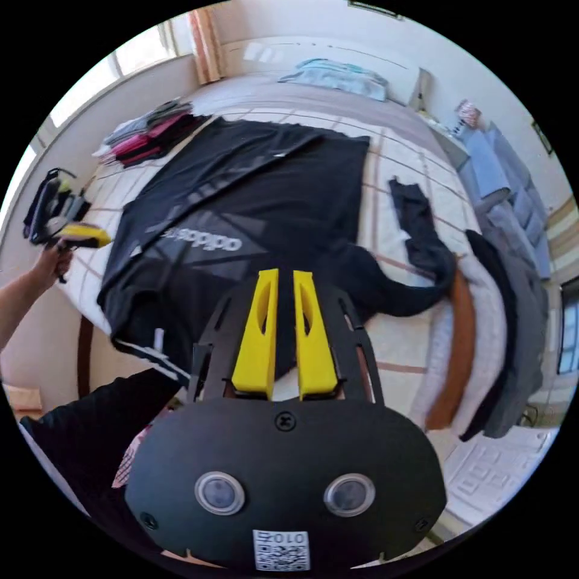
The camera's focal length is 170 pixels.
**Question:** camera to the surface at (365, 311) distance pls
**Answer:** I'd say 10.3 in.

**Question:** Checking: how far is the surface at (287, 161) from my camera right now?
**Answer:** About 13.2 in from the camera.

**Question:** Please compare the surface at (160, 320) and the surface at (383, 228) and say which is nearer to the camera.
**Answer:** The closer one is the surface at (160, 320).

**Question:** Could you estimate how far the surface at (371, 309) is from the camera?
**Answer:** Somewhere near 10.3 in.

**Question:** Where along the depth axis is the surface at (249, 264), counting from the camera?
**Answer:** The camera is 10.8 in from the surface at (249, 264).

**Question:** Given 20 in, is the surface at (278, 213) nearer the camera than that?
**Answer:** yes

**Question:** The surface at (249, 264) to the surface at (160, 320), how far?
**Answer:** Around 7.6 in, point to point.

